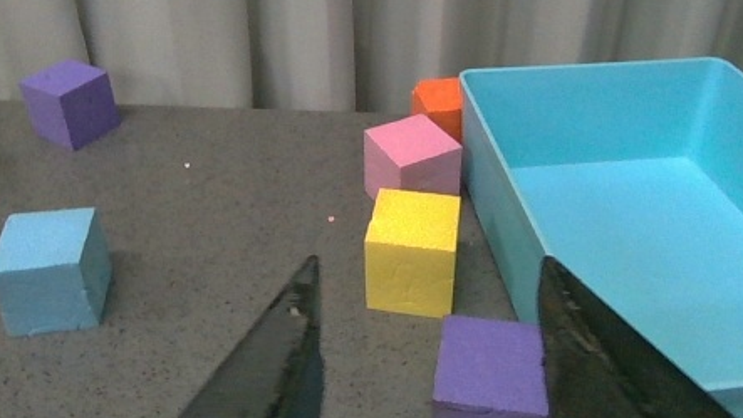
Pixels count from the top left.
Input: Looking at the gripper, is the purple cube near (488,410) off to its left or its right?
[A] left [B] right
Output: B
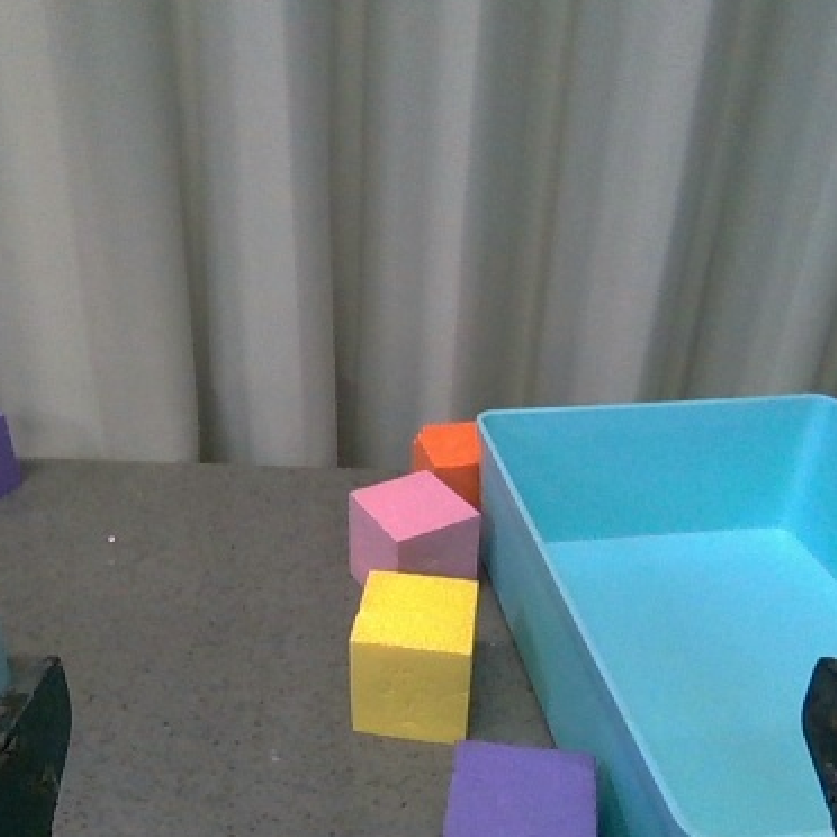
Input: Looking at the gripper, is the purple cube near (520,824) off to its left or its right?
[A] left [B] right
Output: B
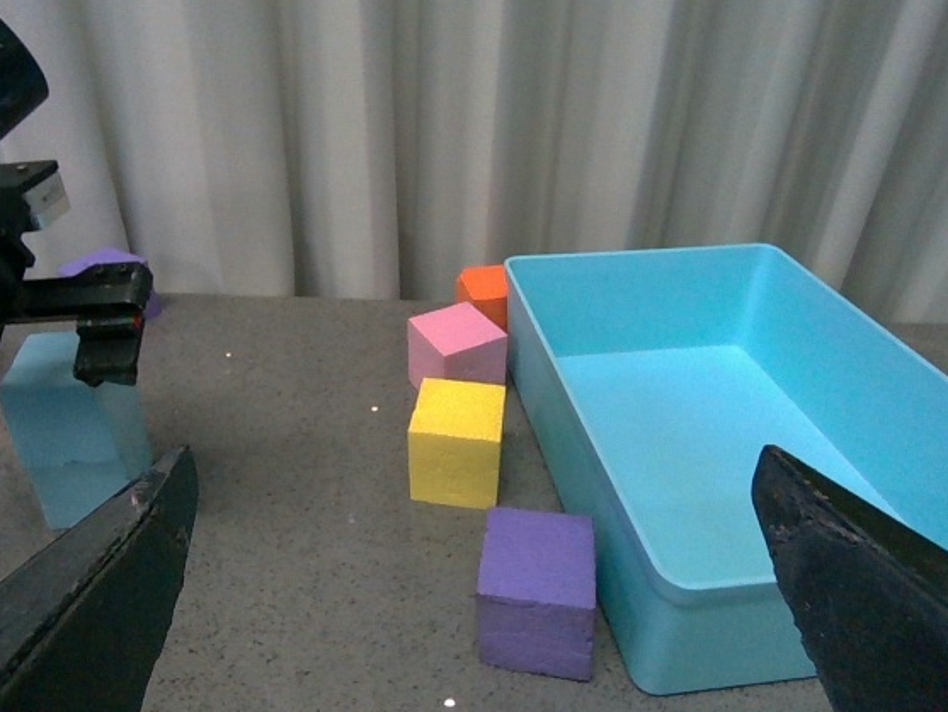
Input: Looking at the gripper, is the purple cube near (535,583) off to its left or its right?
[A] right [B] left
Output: A
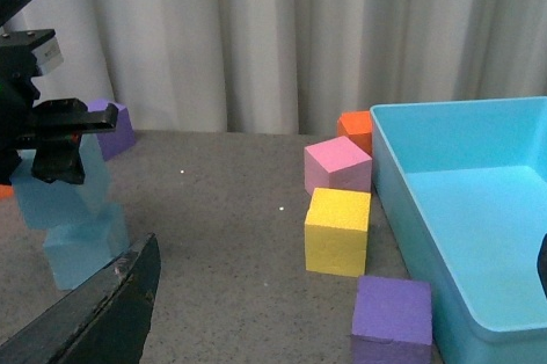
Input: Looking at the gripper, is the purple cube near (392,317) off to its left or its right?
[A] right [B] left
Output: A
